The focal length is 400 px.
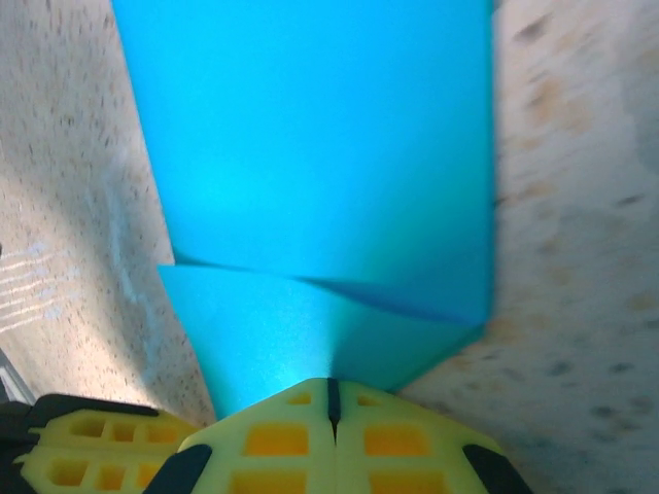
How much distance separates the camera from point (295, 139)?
80 mm

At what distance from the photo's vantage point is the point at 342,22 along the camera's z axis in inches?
2.58

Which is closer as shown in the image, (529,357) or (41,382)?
(529,357)

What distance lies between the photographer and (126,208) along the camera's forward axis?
5.64 inches

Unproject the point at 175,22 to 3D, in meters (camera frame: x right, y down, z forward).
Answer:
(-0.036, -0.053, 0.093)

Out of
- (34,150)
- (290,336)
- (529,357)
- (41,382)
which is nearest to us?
(529,357)

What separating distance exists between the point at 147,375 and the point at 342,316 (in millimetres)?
134

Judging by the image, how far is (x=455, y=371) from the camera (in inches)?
2.83

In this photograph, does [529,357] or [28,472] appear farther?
[28,472]

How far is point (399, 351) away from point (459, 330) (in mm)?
14

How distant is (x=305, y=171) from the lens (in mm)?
81

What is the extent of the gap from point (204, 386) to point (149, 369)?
0.047m

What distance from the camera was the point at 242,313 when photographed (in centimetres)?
11.0

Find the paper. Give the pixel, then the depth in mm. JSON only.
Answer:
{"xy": [309, 134], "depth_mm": 77}

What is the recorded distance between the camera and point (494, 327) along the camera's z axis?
0.065 m

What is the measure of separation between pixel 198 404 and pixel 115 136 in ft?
0.329

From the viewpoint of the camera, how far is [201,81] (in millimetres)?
94

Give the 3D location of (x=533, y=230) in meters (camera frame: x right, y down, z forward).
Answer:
(0.029, -0.003, 0.057)
